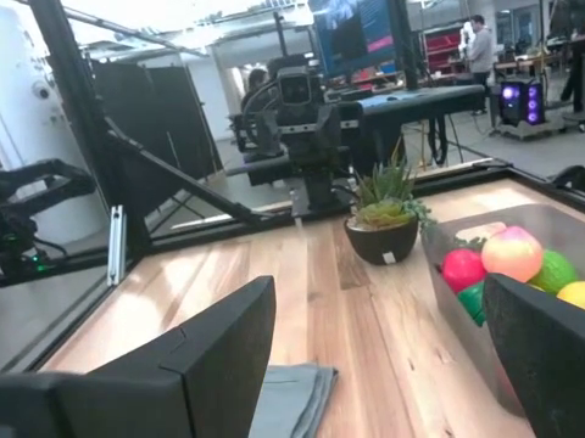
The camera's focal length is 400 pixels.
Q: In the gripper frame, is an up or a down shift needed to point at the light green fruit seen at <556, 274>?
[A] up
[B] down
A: [B] down
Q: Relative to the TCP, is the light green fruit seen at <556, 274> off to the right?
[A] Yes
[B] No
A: [A] Yes
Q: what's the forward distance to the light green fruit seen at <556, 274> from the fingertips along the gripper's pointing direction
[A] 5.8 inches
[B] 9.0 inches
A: [B] 9.0 inches
